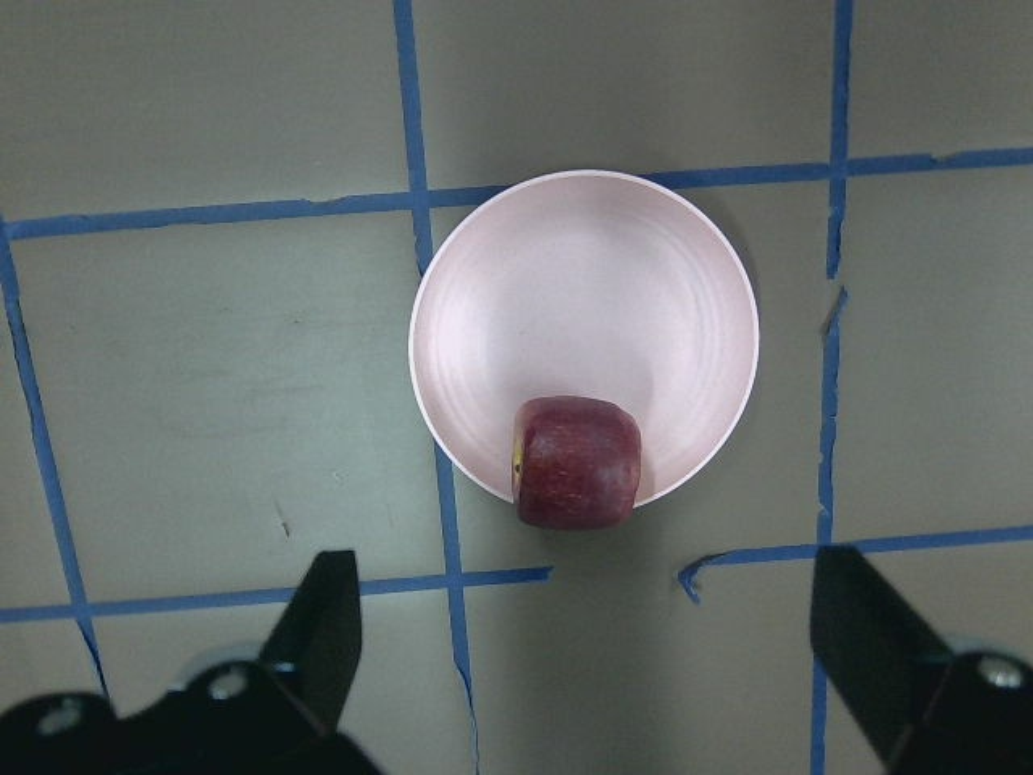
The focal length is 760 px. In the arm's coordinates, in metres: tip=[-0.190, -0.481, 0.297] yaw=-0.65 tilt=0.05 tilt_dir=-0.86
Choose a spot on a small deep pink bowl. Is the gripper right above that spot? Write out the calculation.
Small deep pink bowl: pixel (586, 283)
Spot straight below the gripper: (533, 342)
Offset right in the picture ≈ 0.032 m
Offset up in the picture ≈ 0.034 m
Picture right, in the arm's axes = (cos(yaw), sin(yaw)) = (cos(-0.65), sin(-0.65)) = (0.796, -0.605)
Picture up, in the arm's axes = (-sin(yaw), cos(yaw)) = (0.605, 0.796)
Move = offset right * picture right + offset up * picture up = 0.032 * (0.796, -0.605) + 0.034 * (0.605, 0.796) = (0.046, 0.008) m
Target = tip + move = (-0.190, -0.481) + (0.046, 0.008) = (-0.144, -0.473) m
Distance to move = sqrt(0.046^2 + 0.008^2) = 0.047 m
Lined up (within 0.02 m)? 0.047 >= 0.02, so no
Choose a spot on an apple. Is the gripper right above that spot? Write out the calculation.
Apple: pixel (575, 444)
Spot straight below the gripper: (533, 342)
Offset right in the picture ≈ 0.018 m
Offset up in the picture ≈ -0.042 m
Picture right, in the arm's axes = (cos(yaw), sin(yaw)) = (cos(-0.65), sin(-0.65)) = (0.796, -0.605)
Picture up, in the arm's axes = (-sin(yaw), cos(yaw)) = (0.605, 0.796)
Move = offset right * picture right + offset up * picture up = 0.018 * (0.796, -0.605) + (-0.042) * (0.605, 0.796) = (-0.011, -0.044) m
Target = tip + move = (-0.190, -0.481) + (-0.011, -0.044) = (-0.201, -0.525) m
Distance to move = sqrt((-0.011)^2 + (-0.044)^2) = 0.045 m
Lined up (within 0.02 m)? 0.045 >= 0.02, so no
